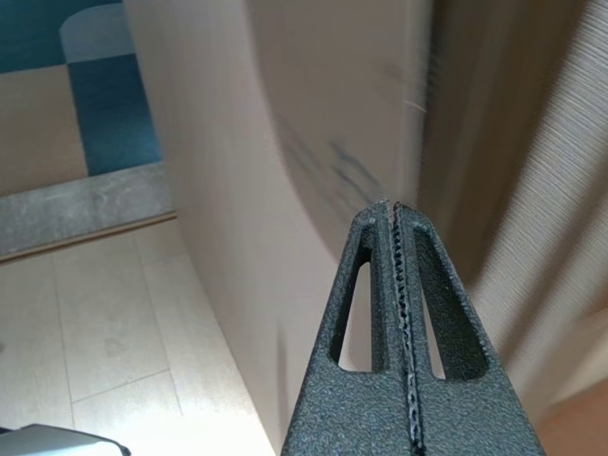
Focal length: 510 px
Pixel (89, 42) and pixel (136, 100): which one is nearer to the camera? Between pixel (136, 100) and pixel (89, 42), the nearer to the camera turns out to be pixel (136, 100).
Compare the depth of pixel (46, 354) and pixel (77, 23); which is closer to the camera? Comparing pixel (46, 354) with pixel (77, 23), the nearer to the camera is pixel (46, 354).
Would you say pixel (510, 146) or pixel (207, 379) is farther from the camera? Checking pixel (510, 146) against pixel (207, 379), the farther from the camera turns out to be pixel (207, 379).
